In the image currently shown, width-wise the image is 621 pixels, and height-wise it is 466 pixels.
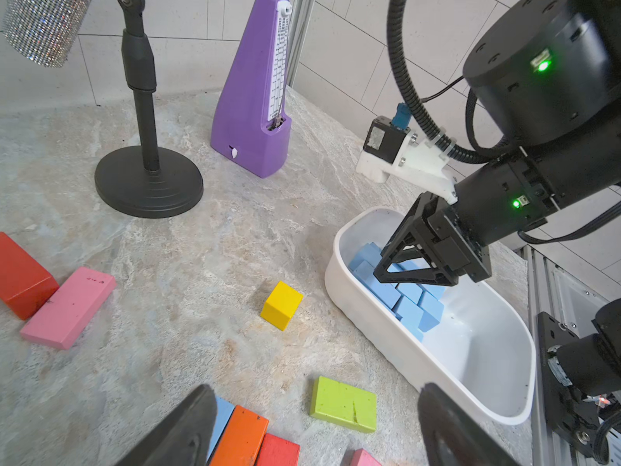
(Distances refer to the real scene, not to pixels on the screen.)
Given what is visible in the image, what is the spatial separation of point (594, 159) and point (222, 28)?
1.904ft

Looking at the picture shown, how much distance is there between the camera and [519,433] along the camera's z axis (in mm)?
276

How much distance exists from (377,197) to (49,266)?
438mm

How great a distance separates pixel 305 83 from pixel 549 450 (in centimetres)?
76.7

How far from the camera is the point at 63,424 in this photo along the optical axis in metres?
0.172

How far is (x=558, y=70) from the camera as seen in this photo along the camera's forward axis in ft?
0.478

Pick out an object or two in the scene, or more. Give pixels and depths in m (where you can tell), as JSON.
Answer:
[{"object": "loose blue brick", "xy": [220, 420]}, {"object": "orange brick", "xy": [240, 437], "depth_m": 0.186}]

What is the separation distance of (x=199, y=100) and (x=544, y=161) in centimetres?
50.7

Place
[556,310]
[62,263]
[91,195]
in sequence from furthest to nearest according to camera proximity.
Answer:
1. [556,310]
2. [91,195]
3. [62,263]

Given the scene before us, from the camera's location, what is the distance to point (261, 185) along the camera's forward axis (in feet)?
1.292

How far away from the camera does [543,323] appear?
386 mm

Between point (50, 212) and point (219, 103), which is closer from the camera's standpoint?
point (50, 212)

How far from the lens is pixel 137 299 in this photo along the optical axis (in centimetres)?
23.8

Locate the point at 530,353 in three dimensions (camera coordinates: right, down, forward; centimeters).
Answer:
(23.8, 12.1, 26.8)

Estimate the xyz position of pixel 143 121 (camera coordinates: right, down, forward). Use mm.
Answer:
(-168, -105, 274)

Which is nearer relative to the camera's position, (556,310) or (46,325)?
(46,325)

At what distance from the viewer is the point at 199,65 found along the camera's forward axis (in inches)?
20.04

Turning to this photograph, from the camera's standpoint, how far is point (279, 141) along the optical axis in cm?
39.8
